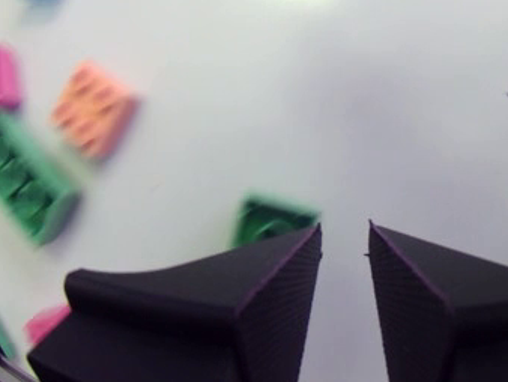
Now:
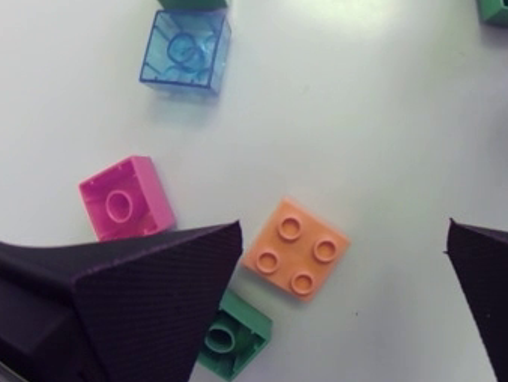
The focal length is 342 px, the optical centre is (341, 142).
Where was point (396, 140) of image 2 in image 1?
[198, 14]
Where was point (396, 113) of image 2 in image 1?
out of view
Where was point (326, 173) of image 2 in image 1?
[134, 48]
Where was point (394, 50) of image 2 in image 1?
out of view
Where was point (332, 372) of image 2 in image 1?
[147, 263]
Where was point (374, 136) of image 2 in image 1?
[178, 12]
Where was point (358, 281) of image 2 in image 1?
[160, 155]
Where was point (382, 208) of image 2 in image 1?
[181, 77]
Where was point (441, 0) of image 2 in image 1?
out of view
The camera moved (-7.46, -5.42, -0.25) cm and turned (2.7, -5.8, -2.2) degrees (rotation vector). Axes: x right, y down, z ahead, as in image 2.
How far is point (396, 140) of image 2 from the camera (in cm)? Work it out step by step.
Match in image 1: (198, 14)
Lens distortion: too large to triangulate
Depth: about 15.3 cm
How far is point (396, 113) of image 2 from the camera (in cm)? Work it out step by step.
Match in image 1: out of view, so can't triangulate
Depth: about 15.4 cm
